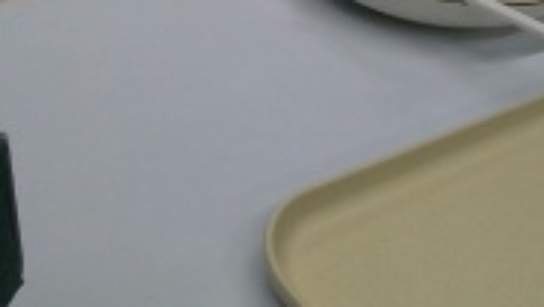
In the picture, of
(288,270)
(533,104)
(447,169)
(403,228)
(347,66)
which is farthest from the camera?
(347,66)

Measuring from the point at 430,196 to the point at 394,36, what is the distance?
150 mm

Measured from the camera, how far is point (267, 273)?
216mm

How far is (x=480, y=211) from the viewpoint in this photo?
249mm

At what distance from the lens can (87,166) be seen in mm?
252

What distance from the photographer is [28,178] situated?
243 mm

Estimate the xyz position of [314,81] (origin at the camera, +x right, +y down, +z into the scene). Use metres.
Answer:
(0.021, -0.037, 0.325)

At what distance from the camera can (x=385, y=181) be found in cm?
25.2

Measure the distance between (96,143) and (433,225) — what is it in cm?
13.8

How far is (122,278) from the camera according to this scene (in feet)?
0.680

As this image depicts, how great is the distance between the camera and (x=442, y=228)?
23.8 centimetres

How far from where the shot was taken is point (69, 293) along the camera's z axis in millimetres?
200

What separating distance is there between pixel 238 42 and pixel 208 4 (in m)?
0.053

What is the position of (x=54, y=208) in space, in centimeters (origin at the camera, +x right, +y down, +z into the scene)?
(-7.9, 2.0, 23.1)

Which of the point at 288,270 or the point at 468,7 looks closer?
the point at 288,270

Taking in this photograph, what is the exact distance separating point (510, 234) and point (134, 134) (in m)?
0.155

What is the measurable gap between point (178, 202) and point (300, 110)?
0.283 feet

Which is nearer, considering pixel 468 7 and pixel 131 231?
pixel 131 231

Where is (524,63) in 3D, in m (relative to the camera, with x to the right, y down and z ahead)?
(0.142, -0.051, 0.364)

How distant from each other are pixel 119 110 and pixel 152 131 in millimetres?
22

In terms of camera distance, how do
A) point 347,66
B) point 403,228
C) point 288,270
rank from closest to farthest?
1. point 288,270
2. point 403,228
3. point 347,66

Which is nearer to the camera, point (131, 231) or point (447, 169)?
point (131, 231)

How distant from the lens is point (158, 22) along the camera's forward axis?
1.189ft
